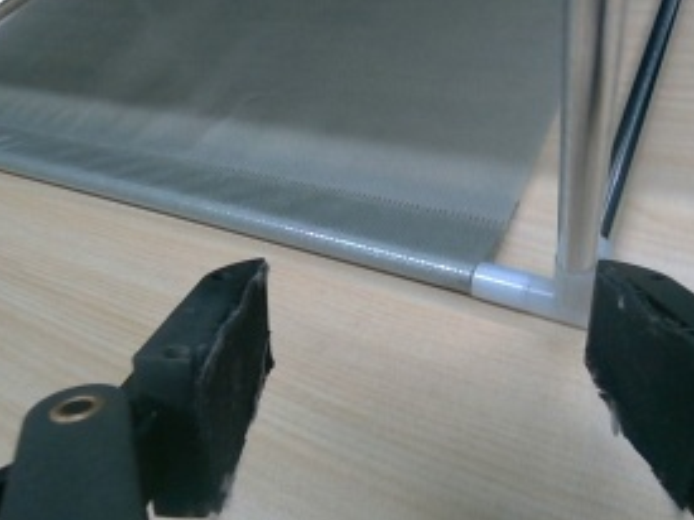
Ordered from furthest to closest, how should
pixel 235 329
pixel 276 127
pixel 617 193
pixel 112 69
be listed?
1. pixel 112 69
2. pixel 276 127
3. pixel 617 193
4. pixel 235 329

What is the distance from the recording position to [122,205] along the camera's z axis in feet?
0.828

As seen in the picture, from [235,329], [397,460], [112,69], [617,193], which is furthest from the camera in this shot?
[112,69]

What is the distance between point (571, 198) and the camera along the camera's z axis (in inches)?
5.25

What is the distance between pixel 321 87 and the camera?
0.867 ft

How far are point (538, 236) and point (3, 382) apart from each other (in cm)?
19.7

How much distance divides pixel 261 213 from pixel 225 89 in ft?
0.334

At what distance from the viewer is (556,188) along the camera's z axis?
0.188 m

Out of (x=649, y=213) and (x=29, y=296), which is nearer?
(x=649, y=213)

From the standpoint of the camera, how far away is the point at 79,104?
0.320 m

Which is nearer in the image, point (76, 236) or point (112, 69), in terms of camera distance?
point (76, 236)

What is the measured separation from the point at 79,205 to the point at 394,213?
6.07 inches

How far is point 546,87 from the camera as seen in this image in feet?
0.723

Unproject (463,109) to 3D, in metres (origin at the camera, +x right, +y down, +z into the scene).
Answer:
(0.049, -0.063, 0.226)

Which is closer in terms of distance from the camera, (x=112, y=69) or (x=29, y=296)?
(x=29, y=296)

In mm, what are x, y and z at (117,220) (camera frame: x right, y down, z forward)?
(-100, -17, 246)

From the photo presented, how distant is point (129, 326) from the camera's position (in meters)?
0.204

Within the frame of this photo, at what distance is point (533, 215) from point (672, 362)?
116 millimetres

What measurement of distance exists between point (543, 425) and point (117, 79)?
0.990 ft

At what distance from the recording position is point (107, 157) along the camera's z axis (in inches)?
10.83

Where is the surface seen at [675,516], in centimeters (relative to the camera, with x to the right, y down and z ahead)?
(7.5, 5.9, 12.0)

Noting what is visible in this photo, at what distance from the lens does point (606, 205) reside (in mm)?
175

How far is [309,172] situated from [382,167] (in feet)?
0.103
